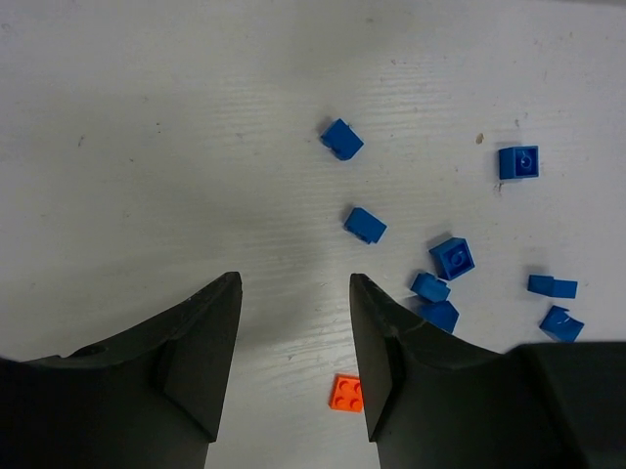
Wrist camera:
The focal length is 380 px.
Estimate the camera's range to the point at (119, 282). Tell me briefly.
6.0 inches from the camera.
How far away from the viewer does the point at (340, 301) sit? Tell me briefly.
Roughly 7.1 inches from the viewpoint.
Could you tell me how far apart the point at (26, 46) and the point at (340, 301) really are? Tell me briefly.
~6.3 inches
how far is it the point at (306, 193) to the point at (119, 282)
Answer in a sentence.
My estimate is 3.4 inches.
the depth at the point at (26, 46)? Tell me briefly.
Looks like 5.5 inches.
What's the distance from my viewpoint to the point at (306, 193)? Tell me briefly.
6.7 inches from the camera.
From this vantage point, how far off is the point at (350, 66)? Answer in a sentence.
Its depth is about 6.8 inches.
